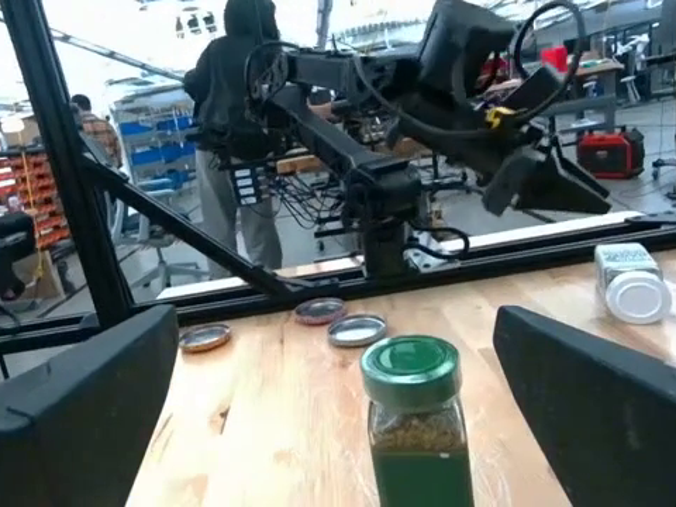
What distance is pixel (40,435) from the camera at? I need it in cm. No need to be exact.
The depth is 6 cm.

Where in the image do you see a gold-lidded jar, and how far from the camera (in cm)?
This photo doesn't show any gold-lidded jar.

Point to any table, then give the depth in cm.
(269,380), 42 cm

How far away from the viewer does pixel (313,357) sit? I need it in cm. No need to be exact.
The depth is 45 cm.

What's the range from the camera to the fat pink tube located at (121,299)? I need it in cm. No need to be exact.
I'd need a view that shows the fat pink tube, and this one doesn't.

